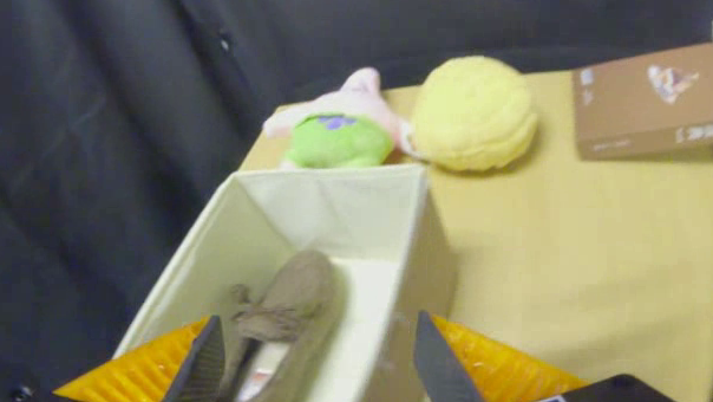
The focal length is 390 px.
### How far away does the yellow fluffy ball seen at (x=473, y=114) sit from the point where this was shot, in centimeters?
41.1 centimeters

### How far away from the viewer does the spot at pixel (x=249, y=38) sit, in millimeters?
742 millimeters

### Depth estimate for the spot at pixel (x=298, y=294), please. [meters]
0.367 meters

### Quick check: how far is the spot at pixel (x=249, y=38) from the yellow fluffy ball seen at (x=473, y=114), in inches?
22.4 inches

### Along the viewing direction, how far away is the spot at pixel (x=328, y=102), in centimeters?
50.5 centimeters

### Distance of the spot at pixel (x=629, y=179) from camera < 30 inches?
Yes

